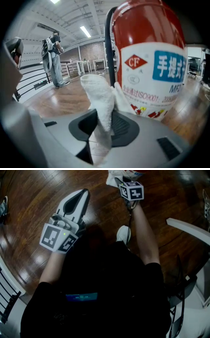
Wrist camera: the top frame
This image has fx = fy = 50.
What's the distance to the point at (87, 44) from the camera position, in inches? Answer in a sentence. The depth of the point at (87, 44) is 135.0in.
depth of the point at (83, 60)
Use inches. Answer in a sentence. The point at (83, 60) sits 154.4in from the camera.
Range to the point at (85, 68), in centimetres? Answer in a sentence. Looking through the camera, the point at (85, 68) is about 411.8cm away.
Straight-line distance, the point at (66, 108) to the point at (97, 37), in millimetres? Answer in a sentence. The distance from the point at (66, 108) to the point at (97, 37) is 4704mm.
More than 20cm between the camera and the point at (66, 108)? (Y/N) Y
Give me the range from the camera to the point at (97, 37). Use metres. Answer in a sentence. The point at (97, 37) is at a depth of 3.078m.
